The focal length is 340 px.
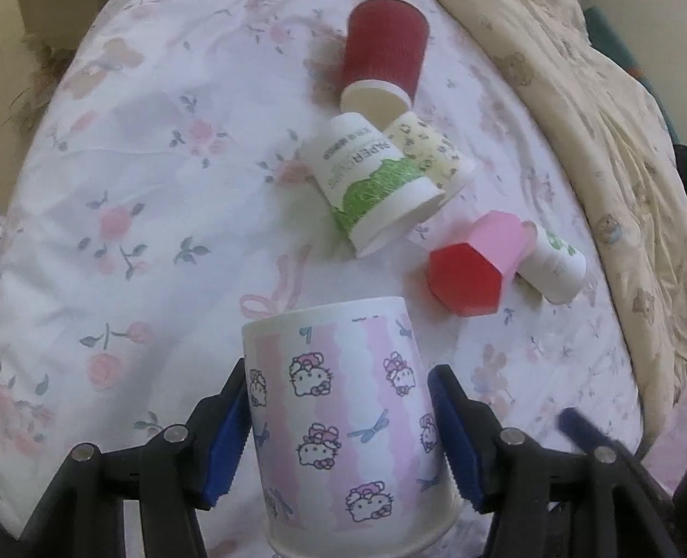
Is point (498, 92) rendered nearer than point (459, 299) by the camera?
No

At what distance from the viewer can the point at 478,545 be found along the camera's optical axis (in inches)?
9.32

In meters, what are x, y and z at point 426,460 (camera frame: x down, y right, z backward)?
(0.048, 0.022, -0.079)

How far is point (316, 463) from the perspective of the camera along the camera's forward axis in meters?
0.07

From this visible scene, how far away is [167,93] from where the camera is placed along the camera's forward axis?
0.18 metres

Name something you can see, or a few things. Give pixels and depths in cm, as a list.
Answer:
- beige quilt [589, 69]: 57.5 cm
- flowered bed sheet [133, 168]: 17.3 cm

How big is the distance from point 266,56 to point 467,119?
0.25 m

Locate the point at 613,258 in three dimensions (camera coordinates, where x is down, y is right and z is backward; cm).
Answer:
(-3.5, 42.8, -40.9)

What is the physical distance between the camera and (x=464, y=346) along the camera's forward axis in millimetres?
276

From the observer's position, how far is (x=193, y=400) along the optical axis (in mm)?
168

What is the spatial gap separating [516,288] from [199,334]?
1.001ft

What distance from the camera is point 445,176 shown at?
0.755 ft

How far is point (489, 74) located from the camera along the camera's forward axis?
41.2 centimetres

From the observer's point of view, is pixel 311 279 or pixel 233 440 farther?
pixel 311 279

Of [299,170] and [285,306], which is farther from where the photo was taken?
[299,170]

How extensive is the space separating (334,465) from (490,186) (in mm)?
359

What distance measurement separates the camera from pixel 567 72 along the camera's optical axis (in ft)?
1.41

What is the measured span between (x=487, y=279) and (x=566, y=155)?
14.16 inches
